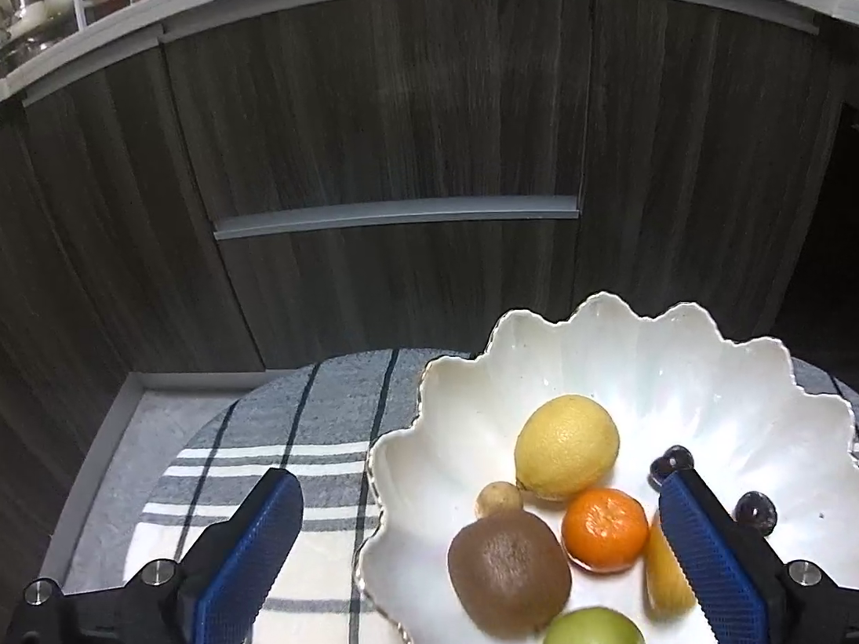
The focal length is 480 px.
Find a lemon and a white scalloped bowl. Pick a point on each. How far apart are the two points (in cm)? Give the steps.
Lemon: pixel (567, 446), depth ~ 24.6 cm
White scalloped bowl: pixel (801, 398), depth ~ 25.4 cm
Offset across the image ~ 15.7 cm
Depth offset = 25.4 - 24.6 = 0.8 cm
Total distance = sqrt(offset across the image**2 + depth offset**2) = sqrt(15.7**2 + 0.8**2) = 15.7 cm
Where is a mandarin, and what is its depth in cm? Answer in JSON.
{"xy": [605, 529], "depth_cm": 22.3}
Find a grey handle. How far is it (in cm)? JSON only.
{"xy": [397, 217], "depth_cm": 69.3}
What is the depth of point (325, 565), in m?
0.251
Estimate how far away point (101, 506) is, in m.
0.745
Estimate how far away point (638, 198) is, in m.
0.678
